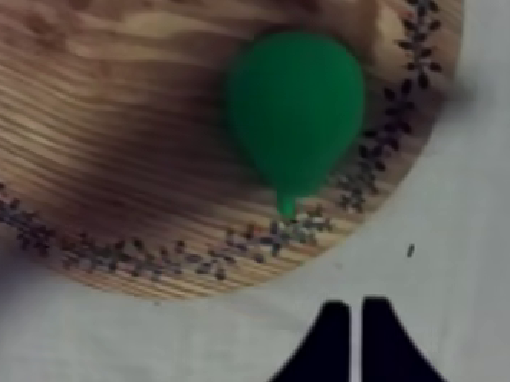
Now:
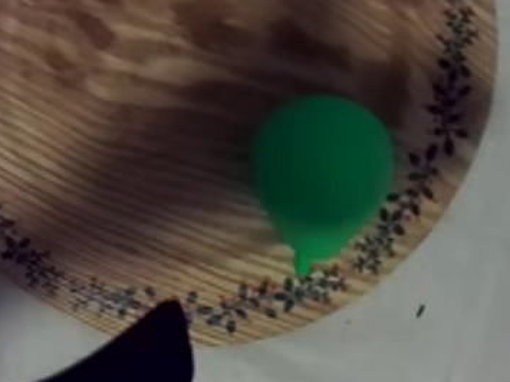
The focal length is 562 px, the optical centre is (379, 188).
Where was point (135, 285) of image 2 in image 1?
[123, 238]
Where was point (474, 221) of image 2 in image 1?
[456, 156]
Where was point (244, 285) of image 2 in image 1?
[230, 230]
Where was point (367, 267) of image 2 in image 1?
[351, 206]
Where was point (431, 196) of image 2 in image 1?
[409, 129]
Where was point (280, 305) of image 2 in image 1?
[268, 249]
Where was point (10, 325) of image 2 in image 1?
[6, 291]
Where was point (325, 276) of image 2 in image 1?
[310, 217]
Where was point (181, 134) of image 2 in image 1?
[160, 85]
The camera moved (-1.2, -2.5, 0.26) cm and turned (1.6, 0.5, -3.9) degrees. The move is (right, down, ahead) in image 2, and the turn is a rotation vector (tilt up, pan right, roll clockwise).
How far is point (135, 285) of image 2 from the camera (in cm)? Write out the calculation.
In image 1: (123, 238)
Lens distortion: too large to triangulate
Depth by eye ≈ 26.3 cm
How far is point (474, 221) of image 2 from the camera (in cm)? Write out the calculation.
In image 1: (456, 156)
Lens distortion: small
Without the rotation = (456, 156) rotated by (-1.6, -0.5, 3.9) degrees = (452, 177)
Shift in y = 177 - 221 = -44 px
Pixels from centre = 177 - 188 = -11 px
Depth = (focal length * move down - pixels from centre * move ahead) / shift = (562 * (-2.5) - (-11) * 0.26) / (-44) = (-1405 - (-2.86)) / (-44) = -1402.14 / (-44) = 31.9 cm
